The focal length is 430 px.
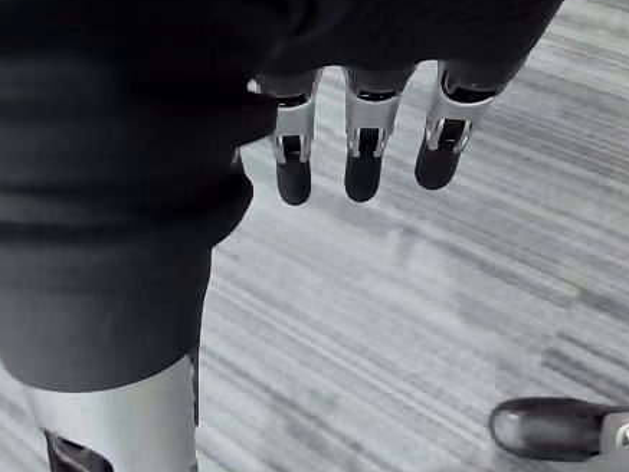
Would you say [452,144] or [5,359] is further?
[452,144]

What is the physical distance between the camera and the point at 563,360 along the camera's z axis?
20.09 inches

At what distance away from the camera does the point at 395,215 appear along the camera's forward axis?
59.9 centimetres

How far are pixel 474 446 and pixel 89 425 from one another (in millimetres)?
548

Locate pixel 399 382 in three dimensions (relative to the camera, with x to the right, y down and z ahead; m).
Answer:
(0.110, 0.188, 0.543)

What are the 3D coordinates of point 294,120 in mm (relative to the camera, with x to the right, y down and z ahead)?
(-7, -39, 155)

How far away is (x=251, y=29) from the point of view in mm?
55

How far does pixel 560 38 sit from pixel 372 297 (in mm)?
423

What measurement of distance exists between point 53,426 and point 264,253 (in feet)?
1.889

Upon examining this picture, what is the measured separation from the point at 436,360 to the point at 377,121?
0.444 metres

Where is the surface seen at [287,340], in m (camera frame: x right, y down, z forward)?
(-0.037, 0.144, 0.586)

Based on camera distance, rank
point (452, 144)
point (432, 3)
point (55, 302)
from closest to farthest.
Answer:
point (55, 302) < point (432, 3) < point (452, 144)

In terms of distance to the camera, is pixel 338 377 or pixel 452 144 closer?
pixel 452 144

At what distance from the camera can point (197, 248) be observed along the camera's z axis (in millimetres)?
63

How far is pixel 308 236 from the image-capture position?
62.5cm

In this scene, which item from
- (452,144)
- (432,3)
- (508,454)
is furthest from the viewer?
(508,454)

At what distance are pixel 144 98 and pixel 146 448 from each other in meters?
0.050

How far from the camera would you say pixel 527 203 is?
569mm

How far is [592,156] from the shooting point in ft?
1.880

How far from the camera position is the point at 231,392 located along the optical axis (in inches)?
22.79

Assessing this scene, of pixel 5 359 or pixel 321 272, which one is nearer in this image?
pixel 5 359

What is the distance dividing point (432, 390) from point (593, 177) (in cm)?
33.1

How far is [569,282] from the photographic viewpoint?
53.4cm
